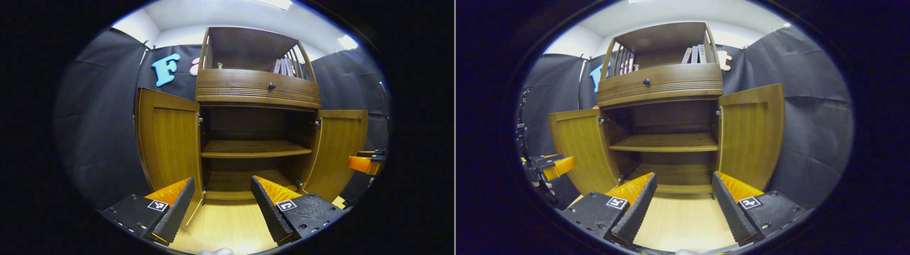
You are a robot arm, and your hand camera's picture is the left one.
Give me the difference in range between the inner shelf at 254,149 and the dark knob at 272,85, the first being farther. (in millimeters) It's 134 mm deeper.
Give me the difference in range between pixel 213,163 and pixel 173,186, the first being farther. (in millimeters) It's 631 mm deeper.
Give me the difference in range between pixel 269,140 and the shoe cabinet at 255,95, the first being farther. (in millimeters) It's 280 mm deeper.
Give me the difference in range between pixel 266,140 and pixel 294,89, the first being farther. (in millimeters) It's 283 mm deeper.
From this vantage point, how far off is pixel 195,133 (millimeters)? I'd estimate 354 mm.
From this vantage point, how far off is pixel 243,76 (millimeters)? About 353 mm from the camera.
